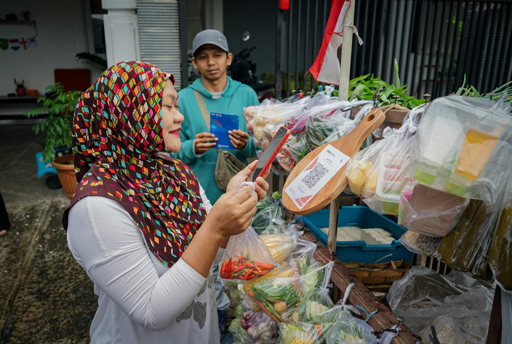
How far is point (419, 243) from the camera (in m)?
0.890
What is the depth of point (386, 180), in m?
0.923
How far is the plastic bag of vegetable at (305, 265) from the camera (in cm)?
155.2
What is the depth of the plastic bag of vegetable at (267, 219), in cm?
200.6
